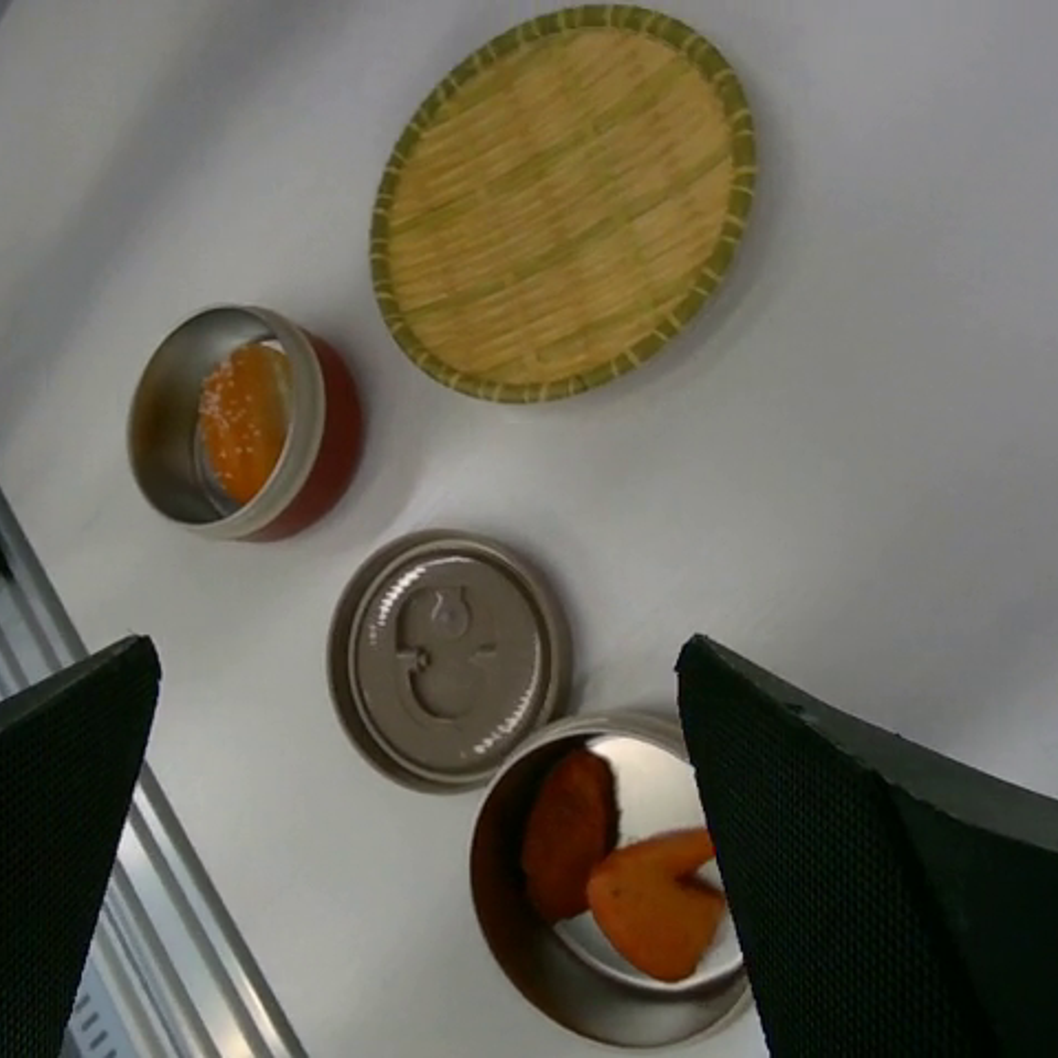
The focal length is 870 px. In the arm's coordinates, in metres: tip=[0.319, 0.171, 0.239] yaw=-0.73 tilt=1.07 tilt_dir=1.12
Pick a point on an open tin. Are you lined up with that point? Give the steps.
Open tin: at (483, 882)
Going straight down, the gripper lands at: (668, 651)
Offset right in the picture ≈ -0.063 m
Offset up in the picture ≈ -0.087 m
Picture right, in the arm's axes = (cos(yaw), sin(yaw)) = (cos(-0.73), sin(-0.73)) = (0.745, -0.667)
Picture up, in the arm's axes = (-sin(yaw), cos(yaw)) = (0.667, 0.745)
Move = offset right × picture right + offset up × picture up = -0.063 × (0.745, -0.667) + (-0.087) × (0.667, 0.745) = (-0.105, -0.023) m
Target = tip + move = (0.319, 0.171) + (-0.105, -0.023) = (0.214, 0.148) m
Distance to move = √((-0.105)² + (-0.023)²) = 0.107 m
Lined up (within 0.02 m)? 0.107 ≥ 0.02, so no
